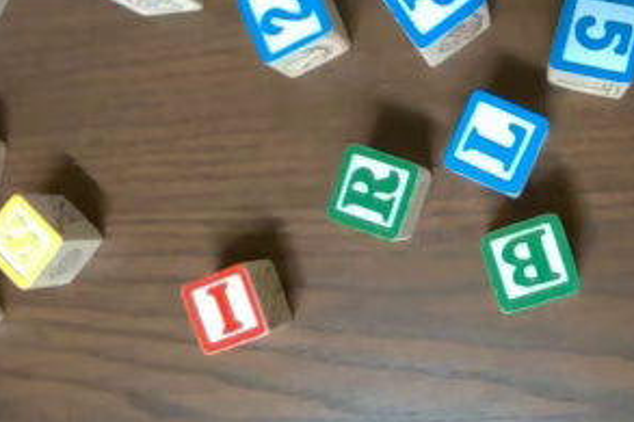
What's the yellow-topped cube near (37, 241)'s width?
4.2 centimetres wide.
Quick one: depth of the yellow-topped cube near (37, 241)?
I'd estimate 29.1 centimetres.
